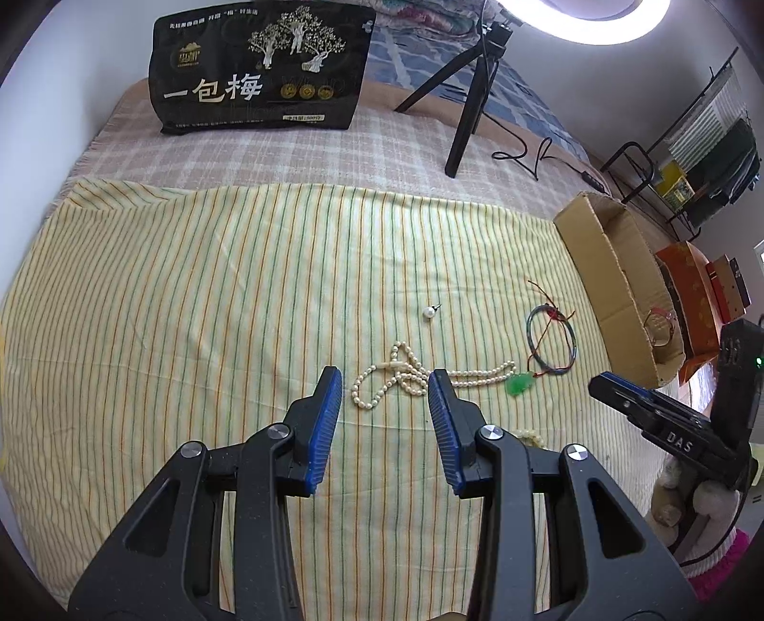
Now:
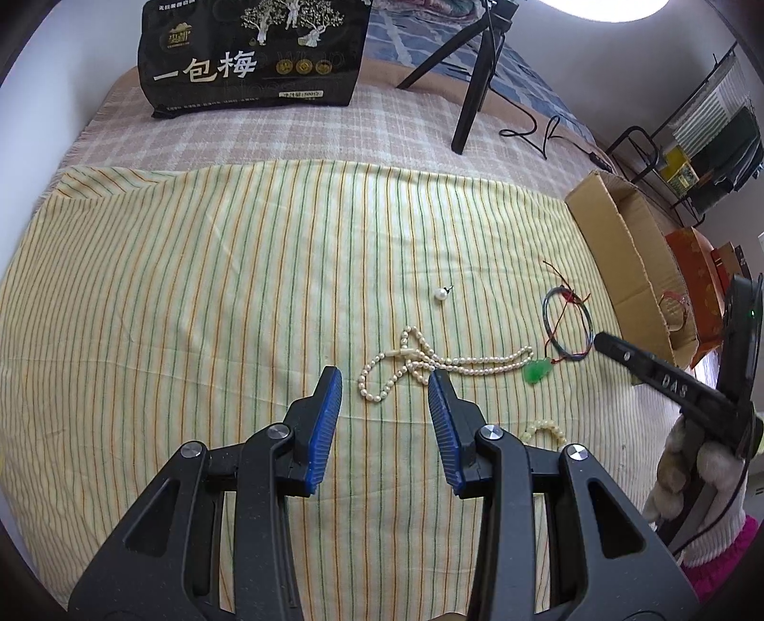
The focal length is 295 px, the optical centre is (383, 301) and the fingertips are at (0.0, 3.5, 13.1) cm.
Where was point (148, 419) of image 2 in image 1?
[158, 419]
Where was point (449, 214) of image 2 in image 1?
[439, 237]
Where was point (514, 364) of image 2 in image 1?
[497, 377]
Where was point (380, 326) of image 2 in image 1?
[372, 340]
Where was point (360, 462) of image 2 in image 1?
[352, 463]
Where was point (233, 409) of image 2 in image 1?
[238, 413]
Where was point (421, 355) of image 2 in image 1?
[409, 367]
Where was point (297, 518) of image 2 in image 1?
[294, 515]
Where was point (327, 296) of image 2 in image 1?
[325, 313]
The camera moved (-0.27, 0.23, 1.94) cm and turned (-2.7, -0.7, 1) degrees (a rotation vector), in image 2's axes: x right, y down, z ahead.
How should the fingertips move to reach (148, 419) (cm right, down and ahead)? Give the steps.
Match in image 1: (158, 419)
Lens distortion: too large to triangulate
Estimated depth: about 12.3 cm
Right of the camera: about -14.0 cm
Down from the camera: about 7.0 cm
Offset = (right, down, depth) - fingertips = (-14.0, 7.0, 12.3) - (0.0, 3.5, 13.1) = (-14.0, 3.5, -0.8) cm
Between the fingers? no
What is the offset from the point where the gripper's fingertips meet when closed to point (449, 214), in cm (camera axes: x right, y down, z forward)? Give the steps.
Match in image 1: (439, 237)
Lens distortion: small
Without the rotation = (439, 237) rotated by (2.7, 0.7, -1) degrees = (442, 221)
Parallax in x = 442 - 449 = -7 px, too small to triangulate
Estimated depth: about 23.9 cm
Right of the camera: about 5.7 cm
Down from the camera: about -7.4 cm
Offset = (right, down, depth) - fingertips = (5.7, -7.4, 23.9) - (0.0, 3.5, 13.1) = (5.7, -10.9, 10.8) cm
Between the fingers? no
